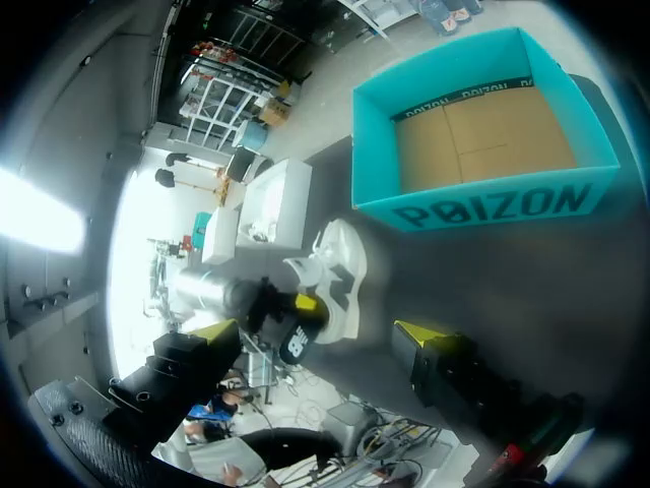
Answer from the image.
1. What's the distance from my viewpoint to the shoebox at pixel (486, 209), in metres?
0.225
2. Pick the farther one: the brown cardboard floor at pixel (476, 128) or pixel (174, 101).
pixel (174, 101)
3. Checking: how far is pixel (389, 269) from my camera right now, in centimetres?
42.4
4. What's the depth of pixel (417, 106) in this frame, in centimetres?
37.3
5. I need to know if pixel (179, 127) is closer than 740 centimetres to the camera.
yes
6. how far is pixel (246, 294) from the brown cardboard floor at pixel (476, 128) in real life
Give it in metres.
0.598
